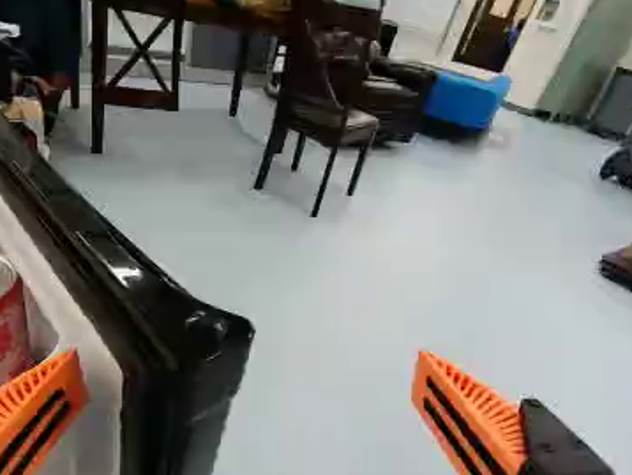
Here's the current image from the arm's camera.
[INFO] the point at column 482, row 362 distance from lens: 1.5 meters.
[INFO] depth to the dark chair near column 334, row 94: 1.9 meters.
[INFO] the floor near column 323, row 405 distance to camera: 1.2 meters.
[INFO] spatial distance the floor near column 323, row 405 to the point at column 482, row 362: 0.7 meters.
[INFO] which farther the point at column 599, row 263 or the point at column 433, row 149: The point at column 433, row 149.
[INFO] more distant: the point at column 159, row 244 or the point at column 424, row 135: The point at column 424, row 135.
